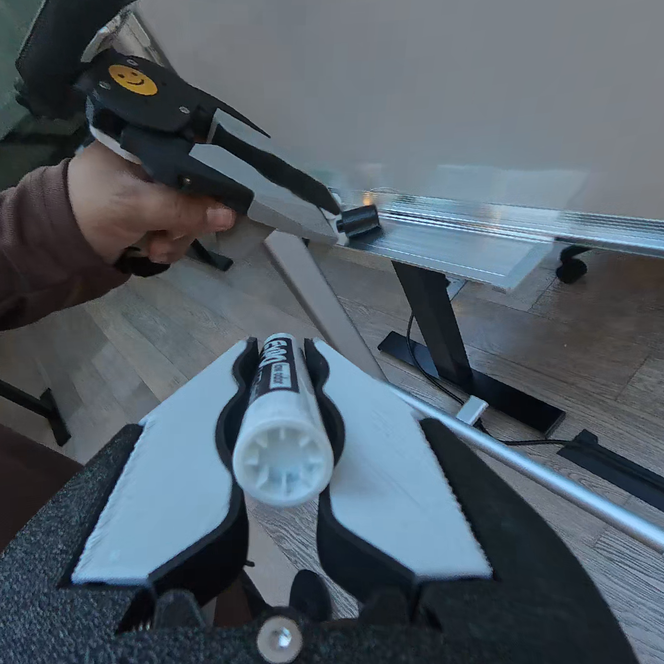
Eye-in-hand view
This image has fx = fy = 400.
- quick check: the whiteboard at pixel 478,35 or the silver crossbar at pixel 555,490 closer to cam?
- The whiteboard.
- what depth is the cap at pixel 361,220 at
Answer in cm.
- ~29.2 cm.
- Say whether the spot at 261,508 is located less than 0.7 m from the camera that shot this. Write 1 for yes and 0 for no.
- 0
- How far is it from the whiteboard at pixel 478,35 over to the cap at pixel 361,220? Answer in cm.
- ~12.0 cm.
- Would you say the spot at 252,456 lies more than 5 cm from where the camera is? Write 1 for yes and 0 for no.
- 1
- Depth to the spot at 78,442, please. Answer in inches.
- ~72.1 in.
